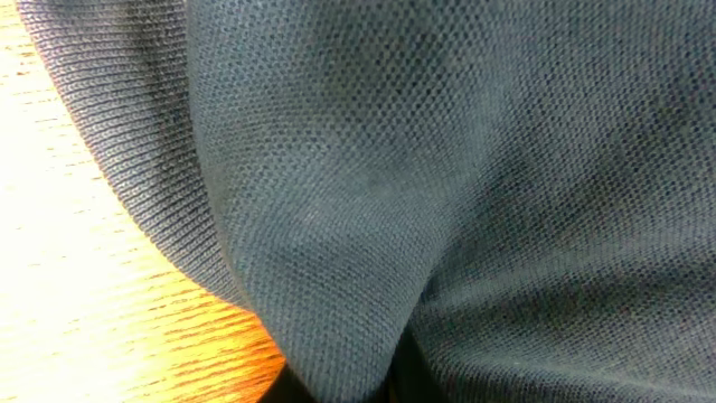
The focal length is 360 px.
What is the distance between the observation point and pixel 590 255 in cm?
8.8

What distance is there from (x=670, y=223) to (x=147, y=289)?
132mm

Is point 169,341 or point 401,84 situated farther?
point 169,341

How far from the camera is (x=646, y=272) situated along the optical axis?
0.286 ft

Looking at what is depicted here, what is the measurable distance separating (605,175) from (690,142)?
0.018m

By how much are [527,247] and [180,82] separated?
0.091 metres

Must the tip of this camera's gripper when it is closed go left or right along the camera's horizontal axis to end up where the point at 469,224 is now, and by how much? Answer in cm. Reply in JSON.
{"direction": "right", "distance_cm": 2.8}

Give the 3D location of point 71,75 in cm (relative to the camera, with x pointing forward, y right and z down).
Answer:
(8.0, -6.4, -2.8)

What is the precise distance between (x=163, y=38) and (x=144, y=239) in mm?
50

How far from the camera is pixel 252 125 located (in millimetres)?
74

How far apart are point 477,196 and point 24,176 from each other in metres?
0.107

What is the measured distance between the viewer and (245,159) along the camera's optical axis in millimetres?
74

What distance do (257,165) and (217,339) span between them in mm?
59

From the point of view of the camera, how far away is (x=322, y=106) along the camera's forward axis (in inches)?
2.87

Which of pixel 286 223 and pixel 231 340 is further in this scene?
pixel 231 340

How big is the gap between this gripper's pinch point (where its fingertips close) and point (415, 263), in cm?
2.8

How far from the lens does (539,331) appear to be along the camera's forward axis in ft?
0.295

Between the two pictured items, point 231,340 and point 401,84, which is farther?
point 231,340

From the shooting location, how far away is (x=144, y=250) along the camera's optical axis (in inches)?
3.72

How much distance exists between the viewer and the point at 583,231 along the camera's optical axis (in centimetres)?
8.8

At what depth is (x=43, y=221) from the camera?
0.287 ft

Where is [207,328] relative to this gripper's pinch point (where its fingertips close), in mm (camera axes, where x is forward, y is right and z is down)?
(7, -42, 2)

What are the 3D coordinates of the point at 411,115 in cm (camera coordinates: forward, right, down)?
(7.4, 1.1, -1.7)

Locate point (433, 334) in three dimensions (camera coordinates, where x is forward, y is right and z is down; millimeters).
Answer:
(90, 19, 33)
